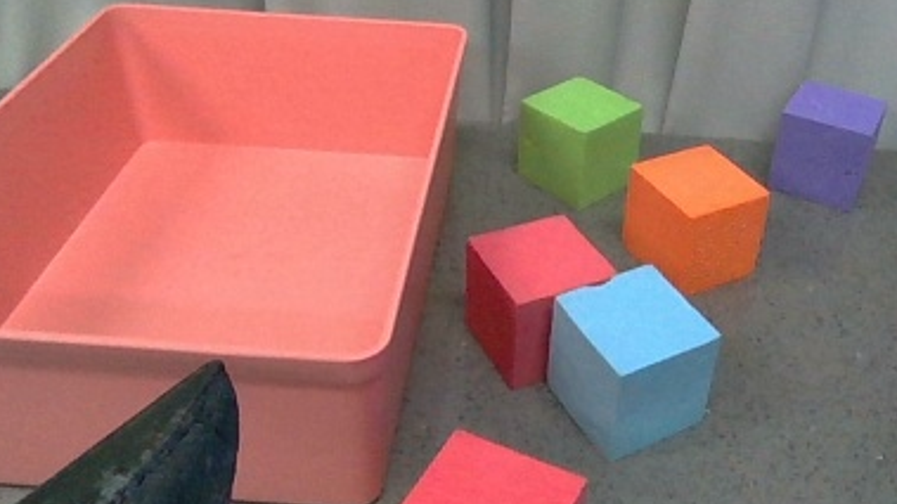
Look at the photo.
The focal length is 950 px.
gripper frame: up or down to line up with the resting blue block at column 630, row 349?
down
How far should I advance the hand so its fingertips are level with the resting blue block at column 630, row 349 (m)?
approximately 0.27 metres
